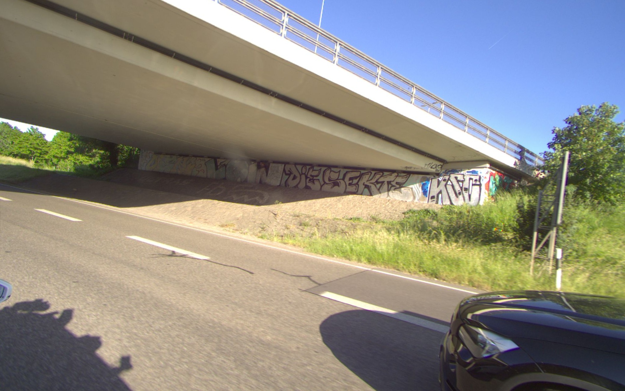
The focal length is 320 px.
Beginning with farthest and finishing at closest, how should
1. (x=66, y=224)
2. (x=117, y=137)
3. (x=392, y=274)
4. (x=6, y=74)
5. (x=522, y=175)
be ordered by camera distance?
(x=117, y=137), (x=522, y=175), (x=6, y=74), (x=66, y=224), (x=392, y=274)

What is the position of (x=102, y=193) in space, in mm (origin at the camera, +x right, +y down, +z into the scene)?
(-16110, -762, 24426)

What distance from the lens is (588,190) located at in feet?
54.1

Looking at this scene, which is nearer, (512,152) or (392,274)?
(392,274)

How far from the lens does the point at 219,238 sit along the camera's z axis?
1078 centimetres

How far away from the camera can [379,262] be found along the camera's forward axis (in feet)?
30.4

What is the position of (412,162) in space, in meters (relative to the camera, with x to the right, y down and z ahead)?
(5.63, -2.29, 18.39)

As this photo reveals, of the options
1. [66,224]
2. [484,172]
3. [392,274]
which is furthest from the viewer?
[484,172]

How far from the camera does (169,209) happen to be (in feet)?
65.1

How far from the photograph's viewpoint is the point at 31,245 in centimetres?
637

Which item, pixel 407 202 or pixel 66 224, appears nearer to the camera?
pixel 66 224

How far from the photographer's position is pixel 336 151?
18.3 meters

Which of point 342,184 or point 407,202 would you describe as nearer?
point 407,202

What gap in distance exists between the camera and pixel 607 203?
16093 millimetres

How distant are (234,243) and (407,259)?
521 centimetres

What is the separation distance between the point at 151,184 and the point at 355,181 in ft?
63.5

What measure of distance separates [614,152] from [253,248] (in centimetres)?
1722

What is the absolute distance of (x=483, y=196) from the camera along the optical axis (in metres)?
18.8

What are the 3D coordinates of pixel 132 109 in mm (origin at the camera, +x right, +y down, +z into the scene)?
(-9175, -4614, 16284)

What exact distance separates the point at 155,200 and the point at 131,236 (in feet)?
46.1

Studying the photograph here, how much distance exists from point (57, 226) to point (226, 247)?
464cm

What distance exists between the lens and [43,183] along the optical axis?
29548 mm

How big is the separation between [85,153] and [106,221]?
36.7 metres
